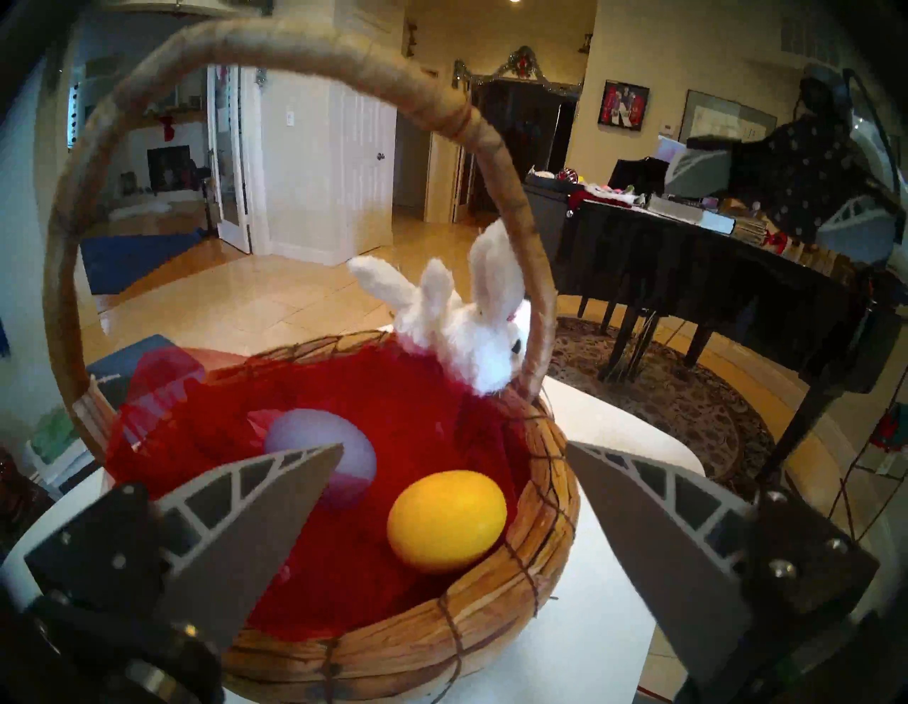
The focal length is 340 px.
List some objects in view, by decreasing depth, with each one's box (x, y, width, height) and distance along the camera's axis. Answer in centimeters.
1. christmas garland: [452, 45, 131, 52], 350.8 cm
2. white door: [332, 0, 72, 254], 285.0 cm
3. white door: [207, 65, 44, 189], 263.8 cm
4. framed picture: [598, 81, 51, 50], 228.2 cm
5. framed picture: [679, 90, 98, 54], 208.0 cm
6. round patterned rug: [548, 318, 226, 182], 179.7 cm
7. blue mat: [86, 335, 89, 75], 109.4 cm
8. white plush bunny: [348, 220, 182, 175], 20.4 cm
9. purple egg: [264, 409, 113, 100], 14.4 cm
10. yellow egg: [387, 471, 120, 102], 13.2 cm
11. wicker basket: [43, 20, 536, 684], 9.6 cm

